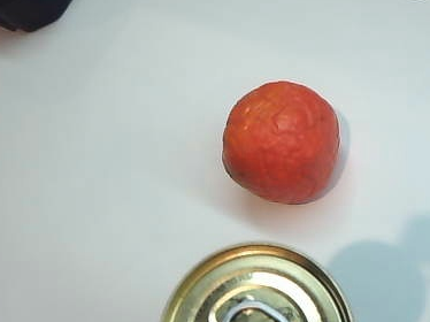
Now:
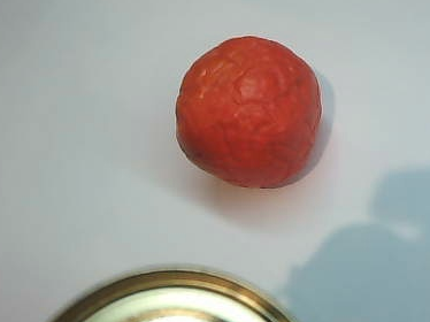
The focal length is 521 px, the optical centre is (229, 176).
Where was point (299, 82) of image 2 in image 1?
[323, 118]
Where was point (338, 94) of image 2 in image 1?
[353, 128]
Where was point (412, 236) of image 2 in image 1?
[414, 244]
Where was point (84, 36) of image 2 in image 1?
[136, 76]
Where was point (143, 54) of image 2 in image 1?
[187, 92]
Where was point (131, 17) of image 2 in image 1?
[177, 61]
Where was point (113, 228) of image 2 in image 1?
[162, 237]
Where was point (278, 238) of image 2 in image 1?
[304, 246]
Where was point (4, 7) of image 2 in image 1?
[64, 50]
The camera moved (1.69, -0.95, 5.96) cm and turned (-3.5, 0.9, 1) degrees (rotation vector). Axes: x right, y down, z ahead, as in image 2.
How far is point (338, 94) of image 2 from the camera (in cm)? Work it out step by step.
Match in image 1: (353, 128)
Lens distortion: small
Corrected for the turn = (353, 128) rotated by (3.5, -0.9, -1) degrees = (344, 94)
Disparity in x = 344 - 338 = 6 px, too small to triangulate
Estimated depth ~ 28.9 cm
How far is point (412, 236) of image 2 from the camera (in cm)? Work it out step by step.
Match in image 1: (414, 244)
Lens distortion: small
Corrected for the turn = (414, 244) rotated by (3.5, -0.9, -1) degrees = (405, 208)
Disparity in y = 208 - 236 = -28 px
Pixels from centre = 208 - 176 = 32 px
Depth = (focal length * move down - pixels from centre * move ahead) / disparity = (521 * (-0.95) - 32 * 5.96) / (-28) = (-494.95 - 190.72) / (-28) = -685.67 / (-28) = 24.5 cm
